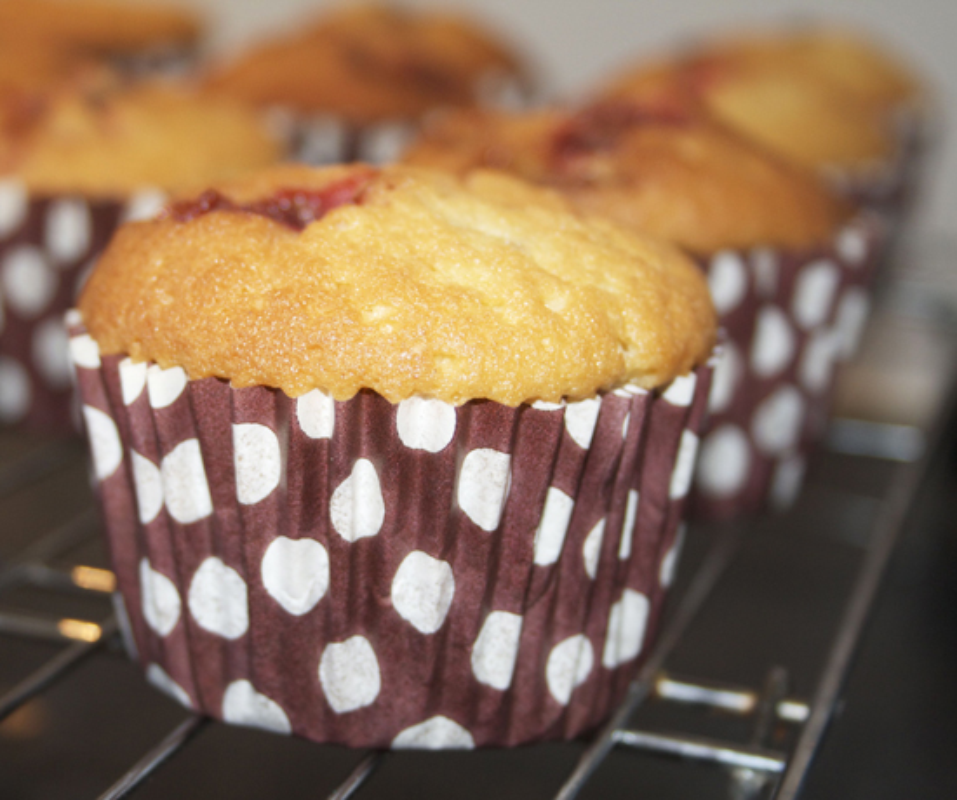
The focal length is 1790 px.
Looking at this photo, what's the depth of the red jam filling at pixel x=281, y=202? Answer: About 20.9 cm
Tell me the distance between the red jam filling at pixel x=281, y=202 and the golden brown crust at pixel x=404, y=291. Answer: About 2.4 cm
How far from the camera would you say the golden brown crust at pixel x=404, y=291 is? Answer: About 19.3 cm
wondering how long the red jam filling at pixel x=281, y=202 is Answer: About 2.3 cm
